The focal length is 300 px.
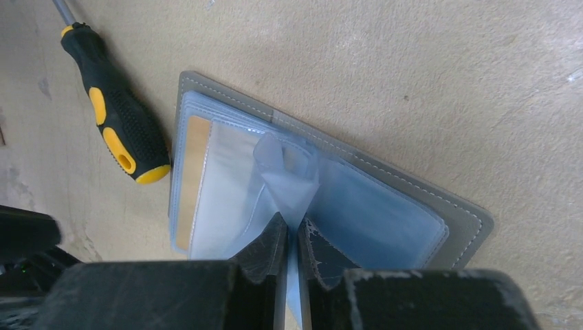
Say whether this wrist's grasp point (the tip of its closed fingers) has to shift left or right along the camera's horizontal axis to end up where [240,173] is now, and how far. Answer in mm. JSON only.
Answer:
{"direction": "left", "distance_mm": 28}

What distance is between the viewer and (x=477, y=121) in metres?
0.105

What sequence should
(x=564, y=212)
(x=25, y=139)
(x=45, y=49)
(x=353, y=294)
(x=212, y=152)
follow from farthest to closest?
(x=25, y=139) → (x=45, y=49) → (x=212, y=152) → (x=564, y=212) → (x=353, y=294)

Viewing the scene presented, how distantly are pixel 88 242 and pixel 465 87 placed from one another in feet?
1.104

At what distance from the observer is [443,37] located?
0.335ft

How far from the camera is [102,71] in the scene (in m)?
0.171

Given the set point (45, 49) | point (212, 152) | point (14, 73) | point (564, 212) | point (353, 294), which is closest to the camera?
point (353, 294)

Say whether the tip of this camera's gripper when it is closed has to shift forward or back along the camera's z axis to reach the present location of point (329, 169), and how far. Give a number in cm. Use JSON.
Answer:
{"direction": "back", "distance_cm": 1.8}

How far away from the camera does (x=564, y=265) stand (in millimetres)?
106

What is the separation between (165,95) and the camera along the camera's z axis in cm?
17.5

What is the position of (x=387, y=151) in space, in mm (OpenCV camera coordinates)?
(37, -7, 123)

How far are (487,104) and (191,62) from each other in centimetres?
13.8

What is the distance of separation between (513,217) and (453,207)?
0.066 feet

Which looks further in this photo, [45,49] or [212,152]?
[45,49]

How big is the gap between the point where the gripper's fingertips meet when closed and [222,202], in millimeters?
46

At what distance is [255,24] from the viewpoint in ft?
0.439

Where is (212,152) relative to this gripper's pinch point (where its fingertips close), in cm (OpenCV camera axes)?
(-4.4, -3.5, 1.4)

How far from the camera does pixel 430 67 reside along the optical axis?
107 millimetres

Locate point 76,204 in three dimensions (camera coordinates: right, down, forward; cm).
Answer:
(-20.6, 3.3, 27.6)

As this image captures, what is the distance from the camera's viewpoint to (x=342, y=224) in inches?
5.21

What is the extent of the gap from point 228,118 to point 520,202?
12.9cm

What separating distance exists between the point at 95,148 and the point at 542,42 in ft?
0.888

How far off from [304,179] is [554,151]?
0.291ft

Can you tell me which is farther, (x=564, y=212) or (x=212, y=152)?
(x=212, y=152)

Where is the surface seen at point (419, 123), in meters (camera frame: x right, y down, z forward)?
(0.047, -0.018, 0.114)

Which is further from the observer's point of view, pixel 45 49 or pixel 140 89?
pixel 45 49

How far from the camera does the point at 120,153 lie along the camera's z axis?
0.164 meters
